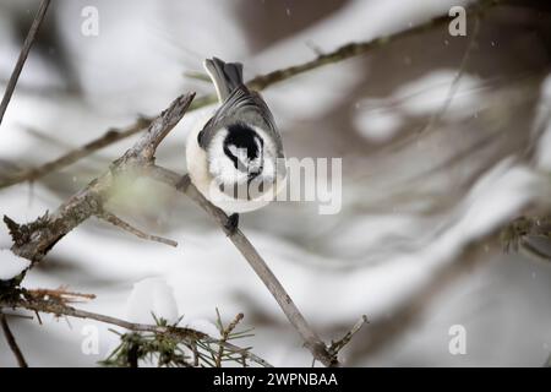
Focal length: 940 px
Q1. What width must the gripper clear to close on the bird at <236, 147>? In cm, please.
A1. 6.1 cm wide.

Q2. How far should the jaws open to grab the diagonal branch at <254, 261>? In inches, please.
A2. About 0.3 in.

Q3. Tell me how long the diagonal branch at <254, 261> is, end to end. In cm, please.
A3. It's about 14.9 cm long.

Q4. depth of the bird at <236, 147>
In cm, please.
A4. Its depth is about 57.6 cm.

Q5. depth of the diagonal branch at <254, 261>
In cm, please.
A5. It's roughly 53.0 cm from the lens.

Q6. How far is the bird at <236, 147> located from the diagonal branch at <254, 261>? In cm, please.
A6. Close to 8.2 cm.

